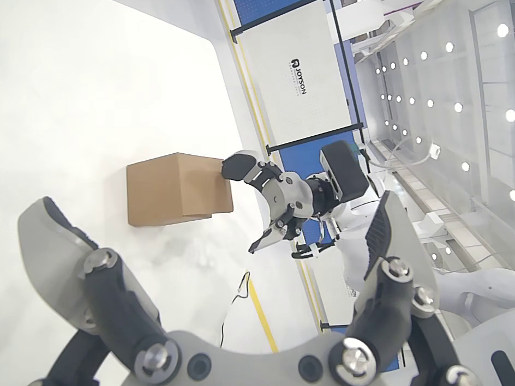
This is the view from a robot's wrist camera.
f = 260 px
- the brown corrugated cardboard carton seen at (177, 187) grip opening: 8.2 cm.
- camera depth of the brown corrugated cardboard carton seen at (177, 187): 31.1 cm.
